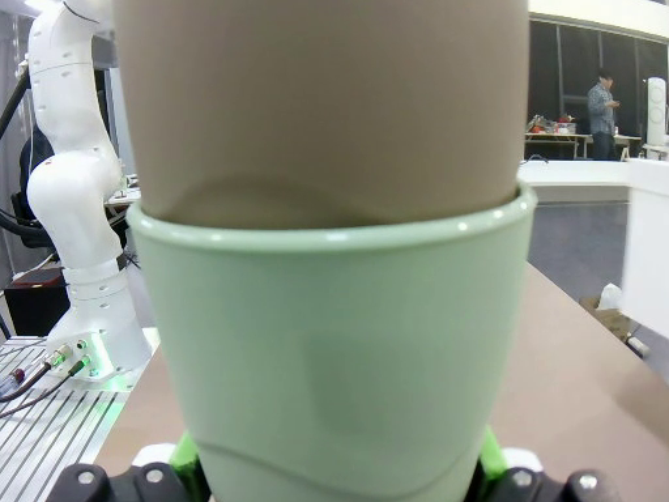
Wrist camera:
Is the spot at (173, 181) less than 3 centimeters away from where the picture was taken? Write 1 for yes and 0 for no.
0
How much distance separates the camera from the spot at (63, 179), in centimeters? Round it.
61
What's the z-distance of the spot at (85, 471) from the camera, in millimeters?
82
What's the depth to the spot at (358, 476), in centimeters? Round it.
7
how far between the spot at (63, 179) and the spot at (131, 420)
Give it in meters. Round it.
0.38
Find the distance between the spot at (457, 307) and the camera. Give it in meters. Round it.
0.07
